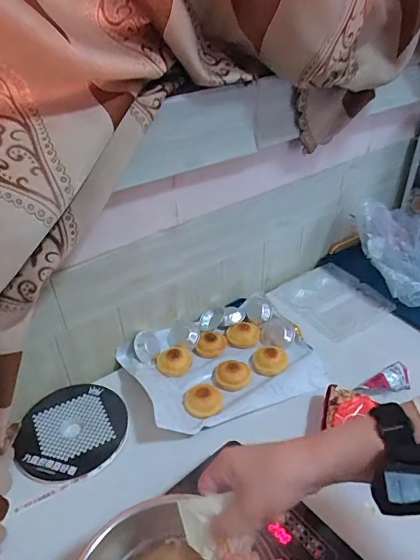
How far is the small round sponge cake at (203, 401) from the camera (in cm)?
74.6
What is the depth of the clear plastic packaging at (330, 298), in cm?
97.9
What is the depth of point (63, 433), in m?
0.706
